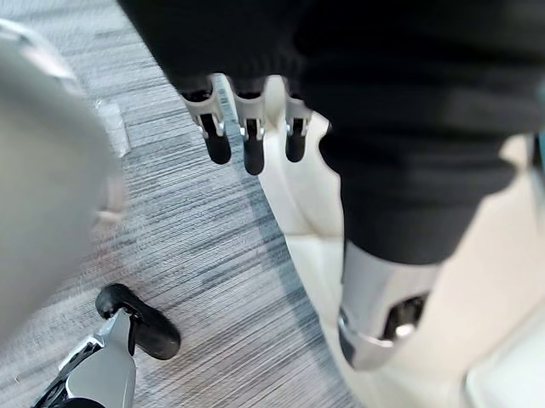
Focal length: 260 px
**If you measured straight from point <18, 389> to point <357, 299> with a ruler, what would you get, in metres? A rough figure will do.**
Around 0.70 m.

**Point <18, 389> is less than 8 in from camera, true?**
No.

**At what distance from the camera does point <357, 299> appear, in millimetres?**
About 74 mm from the camera.

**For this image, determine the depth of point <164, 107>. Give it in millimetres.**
It's 575 mm away.

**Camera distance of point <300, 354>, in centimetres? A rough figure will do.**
It's about 64 cm away.

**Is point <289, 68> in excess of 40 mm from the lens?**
Yes.

